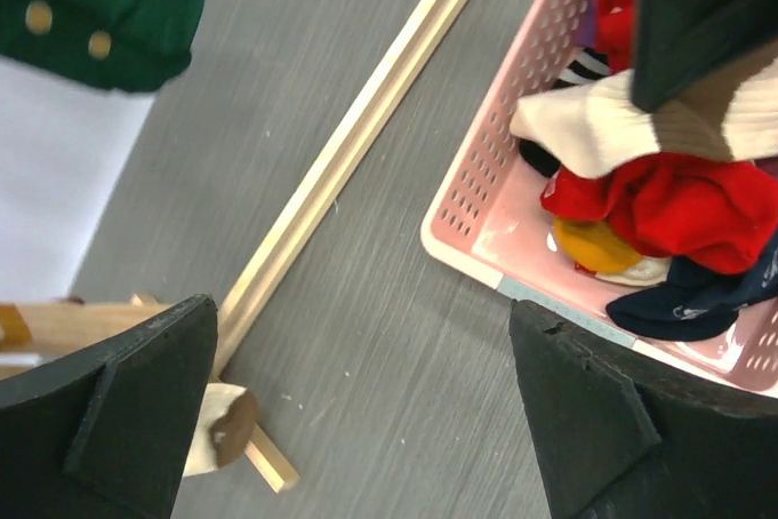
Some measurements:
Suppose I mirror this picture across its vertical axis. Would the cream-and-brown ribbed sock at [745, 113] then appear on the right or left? left
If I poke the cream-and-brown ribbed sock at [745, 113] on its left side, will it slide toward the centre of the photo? no
